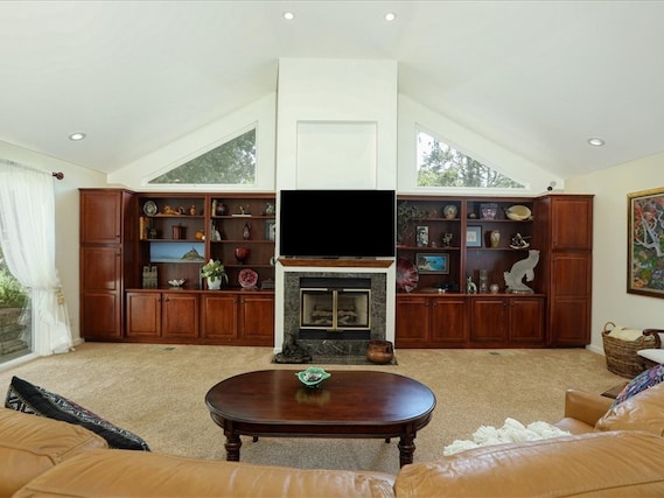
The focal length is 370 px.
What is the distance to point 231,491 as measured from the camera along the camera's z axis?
2.14 feet

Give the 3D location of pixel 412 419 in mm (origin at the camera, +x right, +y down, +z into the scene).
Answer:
(447, 945, 2044)

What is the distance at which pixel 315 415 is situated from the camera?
2.09 metres

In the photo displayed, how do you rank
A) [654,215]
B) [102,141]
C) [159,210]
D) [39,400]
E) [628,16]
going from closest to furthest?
1. [39,400]
2. [628,16]
3. [654,215]
4. [102,141]
5. [159,210]

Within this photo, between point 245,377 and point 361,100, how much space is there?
362 cm

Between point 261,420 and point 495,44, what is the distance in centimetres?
398

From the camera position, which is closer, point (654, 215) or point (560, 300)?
point (654, 215)

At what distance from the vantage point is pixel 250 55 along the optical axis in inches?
174

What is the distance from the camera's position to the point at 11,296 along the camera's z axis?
434 cm

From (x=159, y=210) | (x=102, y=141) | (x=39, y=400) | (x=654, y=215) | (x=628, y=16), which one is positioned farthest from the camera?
(x=159, y=210)

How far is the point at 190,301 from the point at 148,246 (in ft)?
4.30

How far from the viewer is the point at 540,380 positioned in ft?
12.7

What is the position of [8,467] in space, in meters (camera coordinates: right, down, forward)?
(-0.67, 0.45, 0.78)

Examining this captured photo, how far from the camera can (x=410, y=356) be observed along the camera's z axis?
187 inches

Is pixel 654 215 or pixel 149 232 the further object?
pixel 149 232

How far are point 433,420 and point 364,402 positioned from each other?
3.34ft

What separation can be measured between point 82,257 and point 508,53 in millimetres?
5915

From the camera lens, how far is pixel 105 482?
67cm

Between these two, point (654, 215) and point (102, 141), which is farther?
point (102, 141)

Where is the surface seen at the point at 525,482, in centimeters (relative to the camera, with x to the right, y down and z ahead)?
(35, 42, 65)

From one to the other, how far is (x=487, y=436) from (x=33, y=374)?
449cm

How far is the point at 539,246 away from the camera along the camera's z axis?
5314 mm

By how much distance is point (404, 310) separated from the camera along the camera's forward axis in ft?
16.7
